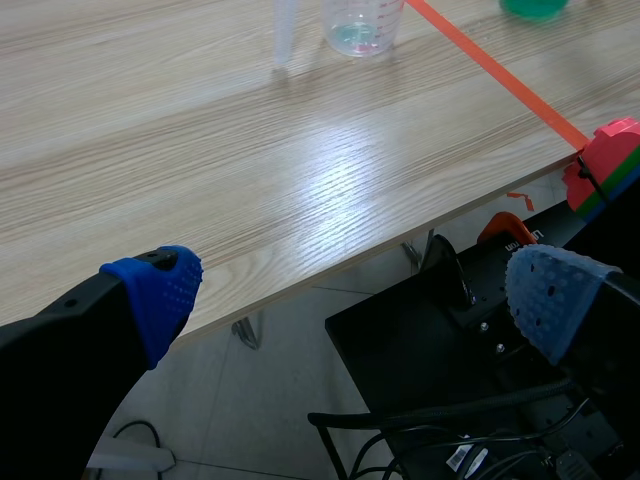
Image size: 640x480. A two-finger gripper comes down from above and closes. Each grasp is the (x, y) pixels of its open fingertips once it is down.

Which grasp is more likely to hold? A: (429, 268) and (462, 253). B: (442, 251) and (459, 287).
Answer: A

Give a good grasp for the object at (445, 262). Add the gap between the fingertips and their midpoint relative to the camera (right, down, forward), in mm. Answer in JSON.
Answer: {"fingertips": [[441, 274], [462, 262]], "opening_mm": 33, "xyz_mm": [166, 27, 507]}

